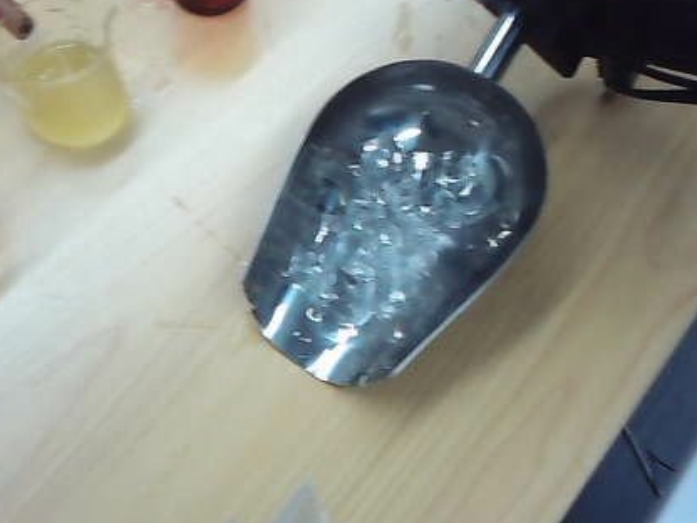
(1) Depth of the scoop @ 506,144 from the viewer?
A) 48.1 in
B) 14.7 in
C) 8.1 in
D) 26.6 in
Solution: B) 14.7 in
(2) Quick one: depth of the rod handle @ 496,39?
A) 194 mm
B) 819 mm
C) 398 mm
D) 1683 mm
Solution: C) 398 mm
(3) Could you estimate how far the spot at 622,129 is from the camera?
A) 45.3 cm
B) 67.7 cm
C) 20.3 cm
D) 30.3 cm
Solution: A) 45.3 cm
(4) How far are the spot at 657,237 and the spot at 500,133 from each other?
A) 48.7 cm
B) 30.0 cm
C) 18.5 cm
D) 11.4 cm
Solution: D) 11.4 cm
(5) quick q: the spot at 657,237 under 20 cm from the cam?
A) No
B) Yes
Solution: A) No
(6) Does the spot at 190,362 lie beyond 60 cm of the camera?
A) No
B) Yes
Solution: A) No
